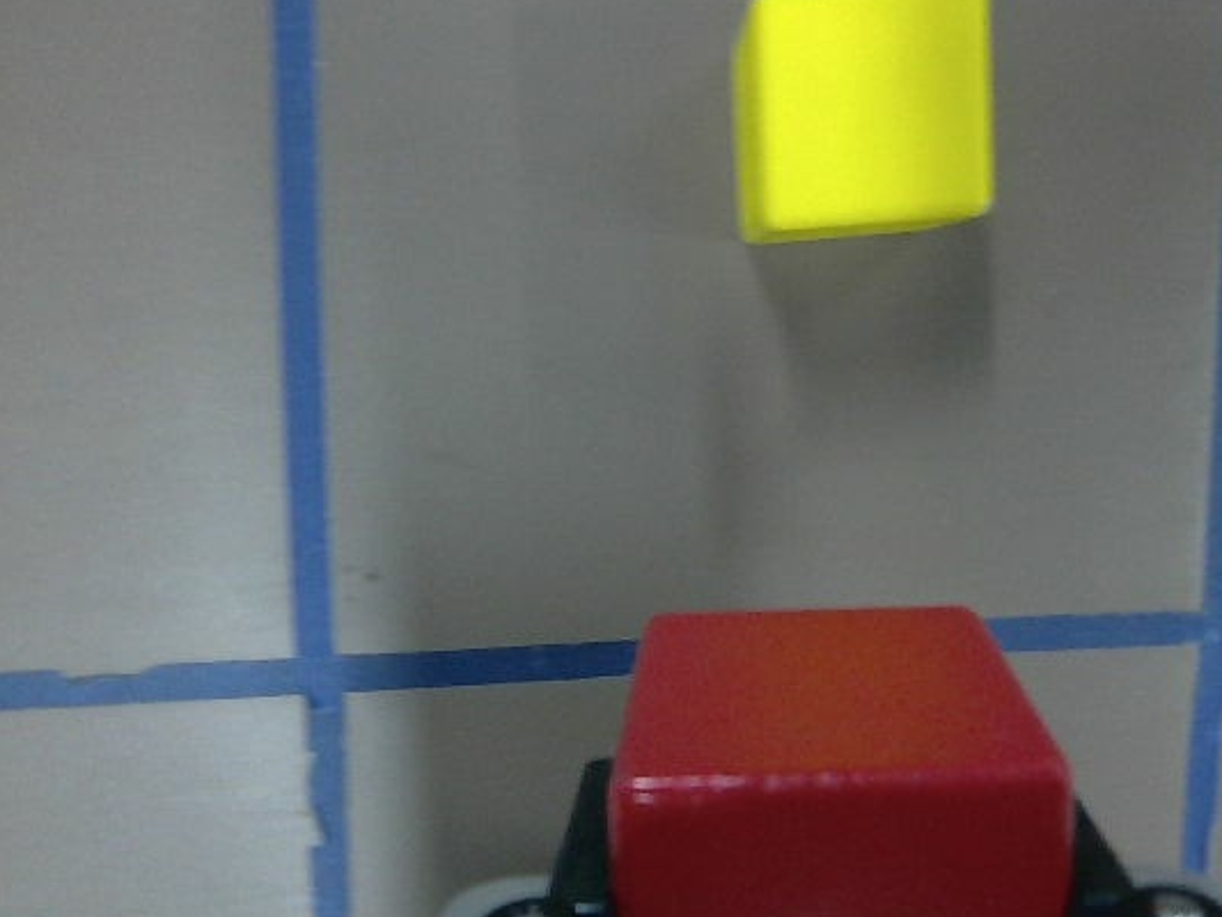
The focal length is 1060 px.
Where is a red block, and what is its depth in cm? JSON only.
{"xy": [842, 794], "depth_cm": 11.5}
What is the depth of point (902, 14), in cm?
22.3
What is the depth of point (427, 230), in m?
0.264
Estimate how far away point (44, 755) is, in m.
0.269
